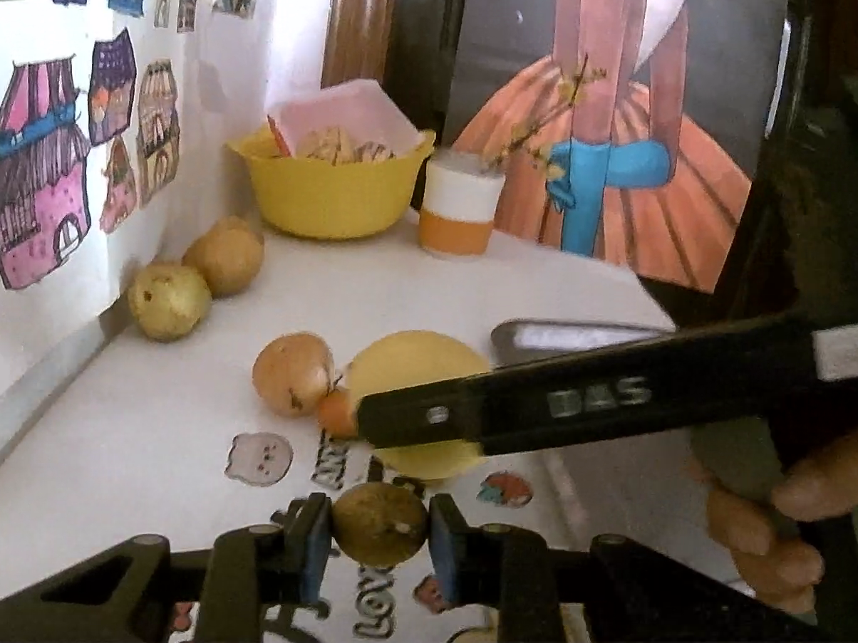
<question>What gripper opening do I need for the white-and-orange cup at (459, 201)?</question>
<answer>The white-and-orange cup at (459, 201) measures 74 millimetres across.</answer>
<question>Could you estimate how far the white-and-orange cup at (459, 201) is from the camera?</question>
<answer>In camera coordinates, the white-and-orange cup at (459, 201) has a depth of 503 millimetres.</answer>
<question>The yellow bowl at (309, 198) is how far from the camera?</question>
<answer>The camera's distance to the yellow bowl at (309, 198) comes out to 475 millimetres.</answer>
